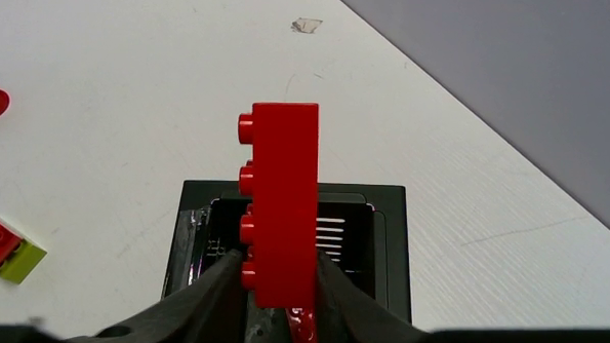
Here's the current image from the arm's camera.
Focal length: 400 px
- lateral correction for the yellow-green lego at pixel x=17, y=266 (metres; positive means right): -0.208
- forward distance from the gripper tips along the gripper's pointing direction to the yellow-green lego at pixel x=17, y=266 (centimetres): 8.0
